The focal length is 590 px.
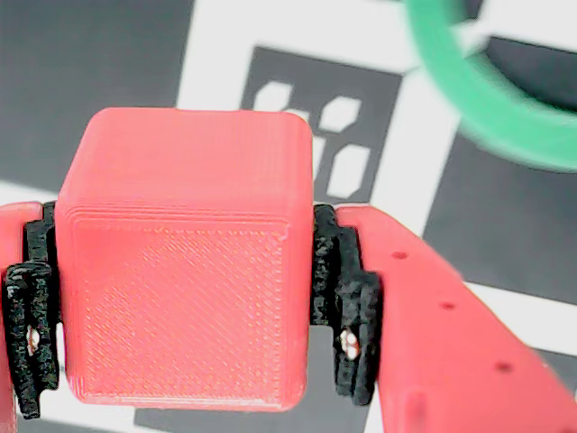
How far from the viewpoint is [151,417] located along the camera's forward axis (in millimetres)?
156

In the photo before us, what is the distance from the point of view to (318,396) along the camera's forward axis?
149mm

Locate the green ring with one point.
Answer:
[478,100]

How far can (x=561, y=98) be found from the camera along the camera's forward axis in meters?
0.12

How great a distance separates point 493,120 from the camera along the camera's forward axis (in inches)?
4.73

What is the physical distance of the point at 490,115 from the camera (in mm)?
120

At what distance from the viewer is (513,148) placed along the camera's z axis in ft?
0.40

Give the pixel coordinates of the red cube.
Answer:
(184, 262)

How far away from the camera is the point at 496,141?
0.399 feet

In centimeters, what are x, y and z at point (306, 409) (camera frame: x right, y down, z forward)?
(-0.1, 5.0, 15.1)

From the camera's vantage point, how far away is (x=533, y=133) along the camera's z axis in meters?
0.12
